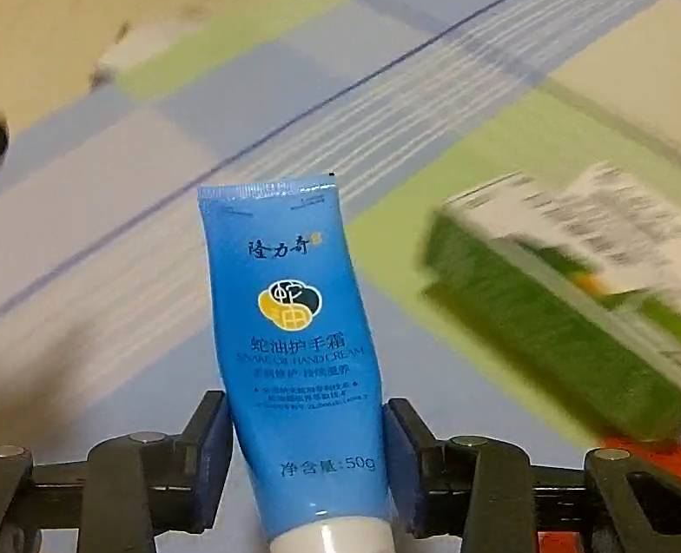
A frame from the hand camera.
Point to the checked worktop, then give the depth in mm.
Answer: (483, 108), 328 mm
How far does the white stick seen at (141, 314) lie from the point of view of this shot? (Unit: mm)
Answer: I can't spot any white stick.
